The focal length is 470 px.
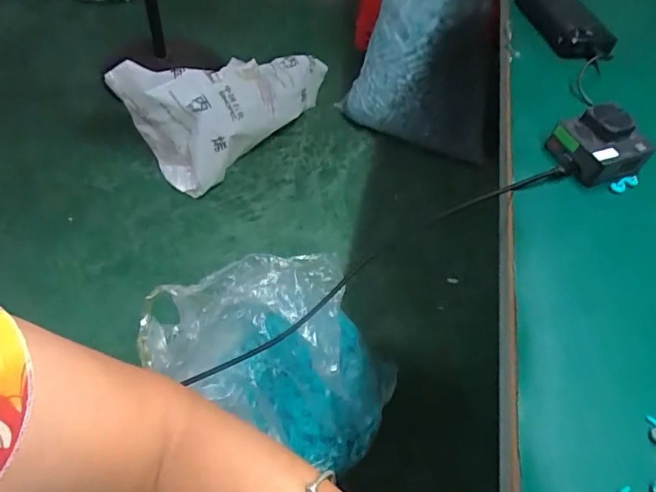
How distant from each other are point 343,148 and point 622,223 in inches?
43.47

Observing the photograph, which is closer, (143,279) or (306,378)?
(306,378)

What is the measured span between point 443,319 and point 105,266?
0.898 metres

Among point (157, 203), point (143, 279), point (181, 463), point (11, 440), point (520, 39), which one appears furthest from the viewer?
point (157, 203)

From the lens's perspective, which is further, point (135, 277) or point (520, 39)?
point (135, 277)

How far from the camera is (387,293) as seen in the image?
1.281 meters

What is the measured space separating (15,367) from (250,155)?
1349 mm

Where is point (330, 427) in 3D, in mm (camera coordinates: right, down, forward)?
(4, 319, 832)

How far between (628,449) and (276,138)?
1.351 metres

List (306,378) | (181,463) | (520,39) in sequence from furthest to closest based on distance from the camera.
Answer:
1. (306,378)
2. (520,39)
3. (181,463)

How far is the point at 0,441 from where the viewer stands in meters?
0.193

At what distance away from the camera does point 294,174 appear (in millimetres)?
1416

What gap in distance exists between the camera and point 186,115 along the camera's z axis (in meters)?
1.241

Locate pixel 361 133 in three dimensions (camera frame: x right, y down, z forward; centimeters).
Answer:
(11.1, -37.5, 159.1)

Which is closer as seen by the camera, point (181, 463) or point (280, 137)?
point (181, 463)

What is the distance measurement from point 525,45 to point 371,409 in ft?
2.009

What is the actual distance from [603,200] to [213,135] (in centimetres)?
102.2

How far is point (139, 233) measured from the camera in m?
1.281

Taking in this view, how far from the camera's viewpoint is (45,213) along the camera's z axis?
1289 millimetres

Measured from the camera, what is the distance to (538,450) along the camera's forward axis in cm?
34.8

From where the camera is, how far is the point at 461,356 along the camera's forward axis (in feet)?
3.608

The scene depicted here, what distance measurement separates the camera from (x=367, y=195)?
4.781ft

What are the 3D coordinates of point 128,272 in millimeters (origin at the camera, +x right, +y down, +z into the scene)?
(-522, 70, 1225)
